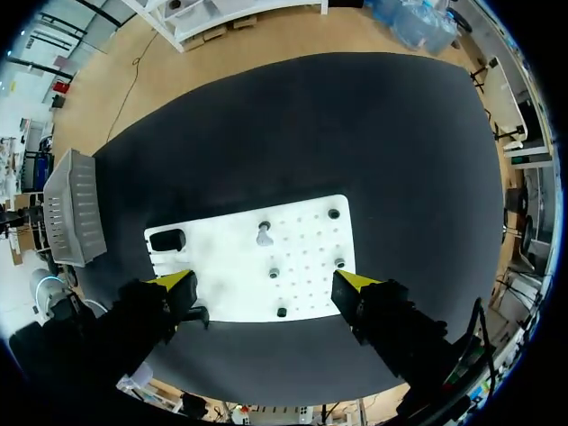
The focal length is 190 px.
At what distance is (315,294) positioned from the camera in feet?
0.743

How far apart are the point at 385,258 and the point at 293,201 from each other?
0.143m

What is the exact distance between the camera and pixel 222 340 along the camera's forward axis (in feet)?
0.844

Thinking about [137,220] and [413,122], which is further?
[137,220]

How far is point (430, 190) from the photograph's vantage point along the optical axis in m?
0.203

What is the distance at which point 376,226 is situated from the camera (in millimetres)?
216

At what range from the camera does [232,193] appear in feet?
0.753

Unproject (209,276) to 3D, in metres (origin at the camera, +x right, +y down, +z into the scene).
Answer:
(-0.101, 0.089, 0.238)

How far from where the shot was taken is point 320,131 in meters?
0.211

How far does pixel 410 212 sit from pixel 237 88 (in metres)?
0.284

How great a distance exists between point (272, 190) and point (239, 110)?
115mm

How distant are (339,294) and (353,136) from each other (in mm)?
185

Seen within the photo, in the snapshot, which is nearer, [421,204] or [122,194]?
[421,204]

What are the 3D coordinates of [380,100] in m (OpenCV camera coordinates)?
(0.131, -0.147, 0.197)

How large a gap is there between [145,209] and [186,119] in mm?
156

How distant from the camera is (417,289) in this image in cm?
21.8

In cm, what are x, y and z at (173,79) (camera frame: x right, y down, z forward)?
(-80.4, -98.9, 97.2)

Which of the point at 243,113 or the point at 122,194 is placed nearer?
the point at 243,113

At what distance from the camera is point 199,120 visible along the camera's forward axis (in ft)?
0.732

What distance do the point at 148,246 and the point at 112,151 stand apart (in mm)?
213

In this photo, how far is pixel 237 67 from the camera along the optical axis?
3.042ft
